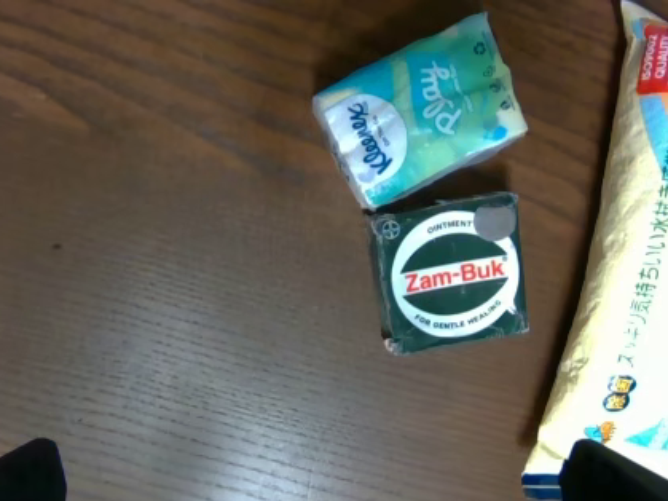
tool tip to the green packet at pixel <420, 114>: 155 mm.
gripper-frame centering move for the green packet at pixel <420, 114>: Right 44 mm and up 44 mm.
